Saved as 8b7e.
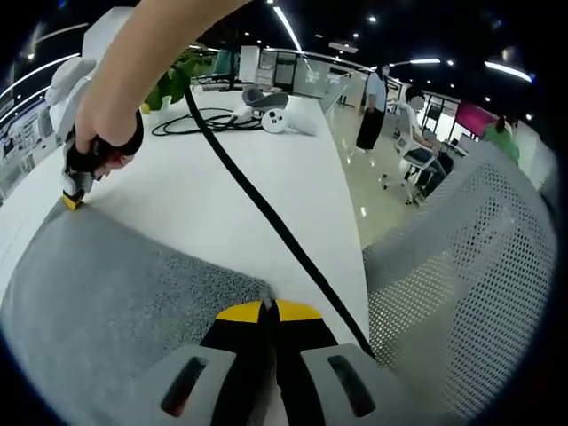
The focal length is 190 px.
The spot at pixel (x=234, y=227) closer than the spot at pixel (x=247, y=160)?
yes
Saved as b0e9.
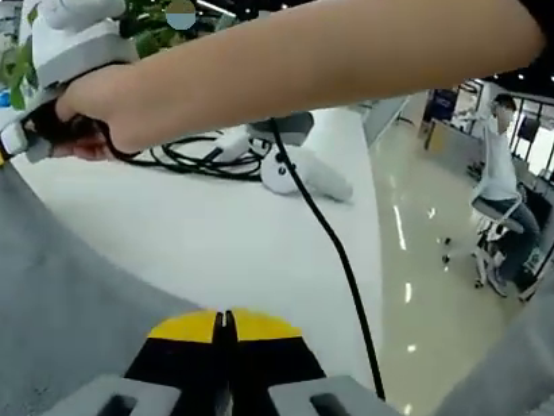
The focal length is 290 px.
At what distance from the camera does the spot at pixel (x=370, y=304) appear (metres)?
0.239 meters
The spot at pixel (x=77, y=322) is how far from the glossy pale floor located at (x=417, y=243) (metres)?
2.372 meters
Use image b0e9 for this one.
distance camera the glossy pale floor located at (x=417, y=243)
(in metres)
2.128 meters
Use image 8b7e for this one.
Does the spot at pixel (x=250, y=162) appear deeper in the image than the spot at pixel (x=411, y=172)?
no
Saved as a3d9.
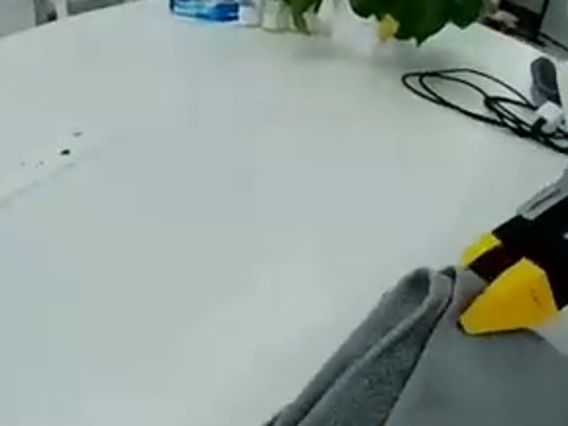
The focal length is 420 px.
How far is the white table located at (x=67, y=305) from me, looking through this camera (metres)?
0.222 meters
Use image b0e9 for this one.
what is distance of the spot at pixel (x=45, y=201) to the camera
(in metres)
0.229 meters
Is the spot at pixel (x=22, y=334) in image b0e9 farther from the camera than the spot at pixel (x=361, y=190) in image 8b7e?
no
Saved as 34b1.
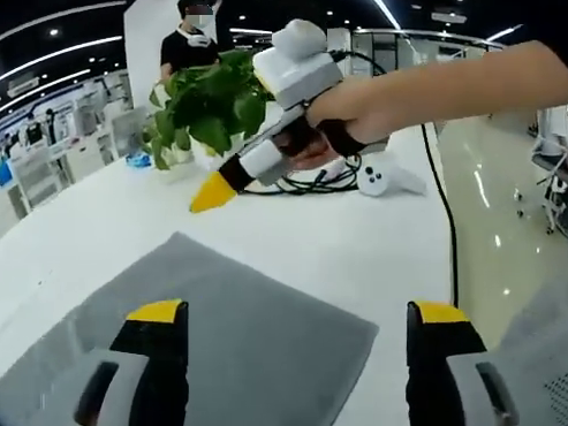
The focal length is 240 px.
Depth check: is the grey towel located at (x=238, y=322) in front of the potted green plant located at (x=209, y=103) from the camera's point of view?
yes
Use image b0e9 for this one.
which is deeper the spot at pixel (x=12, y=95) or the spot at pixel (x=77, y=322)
the spot at pixel (x=12, y=95)
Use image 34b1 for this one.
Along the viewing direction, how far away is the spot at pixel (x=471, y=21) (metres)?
3.062 meters
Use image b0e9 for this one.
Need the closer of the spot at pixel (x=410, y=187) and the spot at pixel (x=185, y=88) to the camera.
the spot at pixel (x=185, y=88)
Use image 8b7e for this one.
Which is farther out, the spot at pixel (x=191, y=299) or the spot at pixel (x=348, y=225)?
the spot at pixel (x=348, y=225)
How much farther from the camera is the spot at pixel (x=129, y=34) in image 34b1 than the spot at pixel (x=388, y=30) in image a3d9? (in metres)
1.785 meters
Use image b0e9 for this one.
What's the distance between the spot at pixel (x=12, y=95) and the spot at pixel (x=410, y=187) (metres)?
3.574 meters
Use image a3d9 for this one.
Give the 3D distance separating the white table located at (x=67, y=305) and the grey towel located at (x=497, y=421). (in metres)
0.241 meters
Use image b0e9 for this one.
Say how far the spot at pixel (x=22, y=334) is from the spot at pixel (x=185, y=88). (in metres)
0.185 meters
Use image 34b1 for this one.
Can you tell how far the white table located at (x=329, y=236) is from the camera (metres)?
0.351 meters
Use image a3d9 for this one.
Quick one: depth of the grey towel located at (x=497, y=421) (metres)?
0.150 meters
